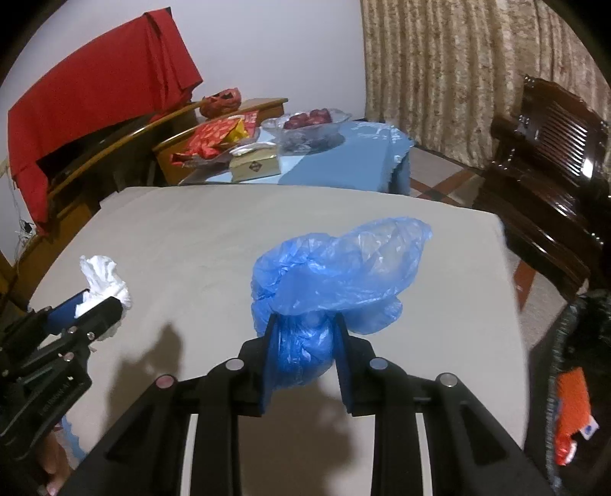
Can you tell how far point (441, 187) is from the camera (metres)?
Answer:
1.329 m
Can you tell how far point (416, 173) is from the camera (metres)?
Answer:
1.481 m
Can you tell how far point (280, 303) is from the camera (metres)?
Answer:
0.112 m
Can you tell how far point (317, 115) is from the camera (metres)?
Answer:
0.596 m
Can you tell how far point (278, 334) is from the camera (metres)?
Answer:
0.108 m
